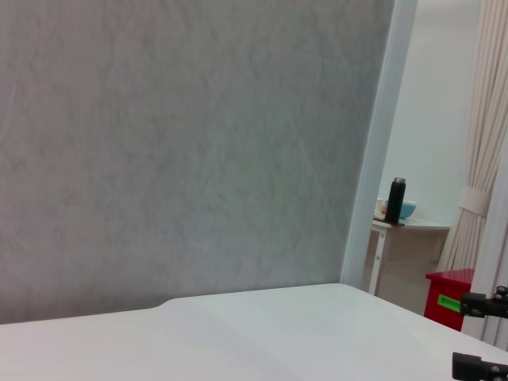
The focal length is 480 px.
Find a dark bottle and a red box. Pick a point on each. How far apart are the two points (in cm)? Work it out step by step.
Dark bottle: at (398, 190), depth ~ 210.6 cm
Red box: at (448, 285), depth ~ 181.6 cm
Gap in the image plane ~ 37.0 cm
Depth gap = 210.6 - 181.6 = 29.0 cm
Straight-line distance = sqrt(gap in the image plane**2 + depth gap**2) = sqrt(37.0**2 + 29.0**2) = 47.0 cm
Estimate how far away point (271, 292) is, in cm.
80.5
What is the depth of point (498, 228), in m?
1.592
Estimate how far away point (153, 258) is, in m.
0.662
